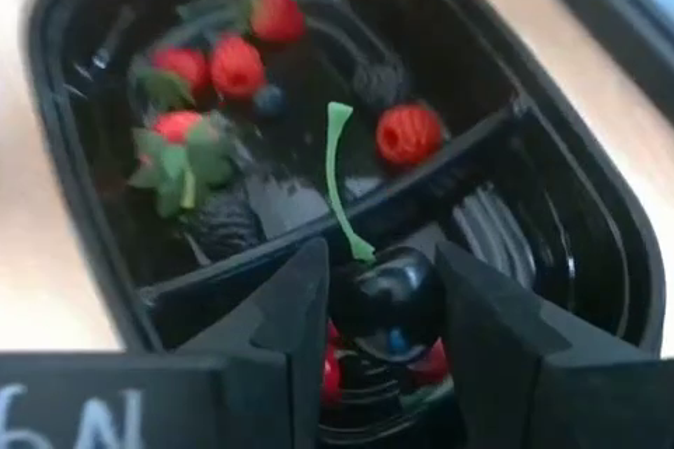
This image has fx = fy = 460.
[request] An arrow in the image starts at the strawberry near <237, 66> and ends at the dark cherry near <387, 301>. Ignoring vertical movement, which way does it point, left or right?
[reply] Right.
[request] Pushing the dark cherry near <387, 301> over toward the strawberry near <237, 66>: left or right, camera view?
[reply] Left.
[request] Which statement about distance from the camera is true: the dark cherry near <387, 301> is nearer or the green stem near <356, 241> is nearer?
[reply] The dark cherry is nearer.
